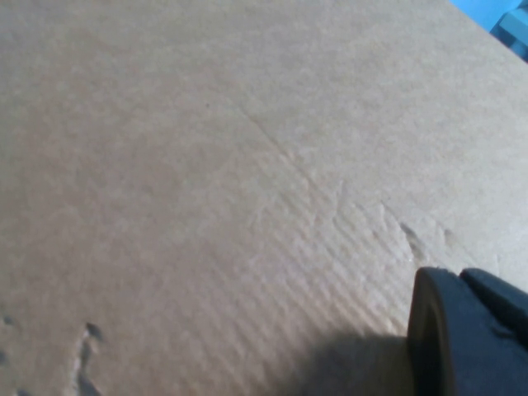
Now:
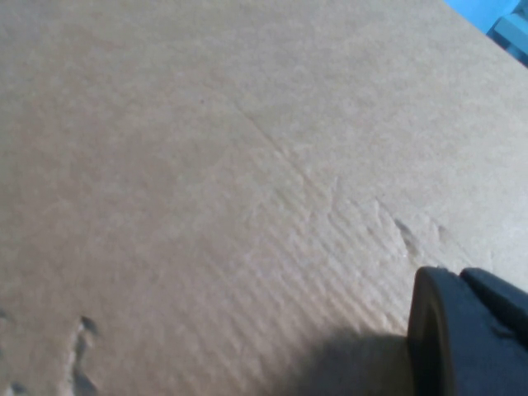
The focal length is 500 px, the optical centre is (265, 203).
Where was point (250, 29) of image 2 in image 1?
[255, 31]
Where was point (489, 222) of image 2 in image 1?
[496, 225]
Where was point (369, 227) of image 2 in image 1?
[374, 231]
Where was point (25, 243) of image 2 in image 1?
[32, 249]
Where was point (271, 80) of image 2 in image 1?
[276, 83]
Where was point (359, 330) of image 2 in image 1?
[363, 335]
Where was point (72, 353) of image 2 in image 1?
[77, 360]
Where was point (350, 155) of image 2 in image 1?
[355, 158]
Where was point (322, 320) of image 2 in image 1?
[326, 325]
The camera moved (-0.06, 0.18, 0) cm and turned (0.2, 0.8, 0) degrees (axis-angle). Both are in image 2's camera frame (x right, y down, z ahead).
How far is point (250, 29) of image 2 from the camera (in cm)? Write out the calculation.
In image 1: (255, 31)
Lens distortion: small
With the camera's turn undone = (255, 31) rotated by (-0.2, -0.8, 0) degrees = (248, 33)
Disparity in y = 33 - 29 = 4 px, too small to triangulate
Depth ~ 19.0 cm
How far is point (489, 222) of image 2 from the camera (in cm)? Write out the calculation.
In image 1: (496, 225)
Lens distortion: small
With the camera's turn undone = (496, 225) rotated by (-0.2, -0.8, 0) degrees = (488, 227)
Disparity in y = 227 - 222 = 5 px, too small to triangulate
Depth ~ 16.7 cm
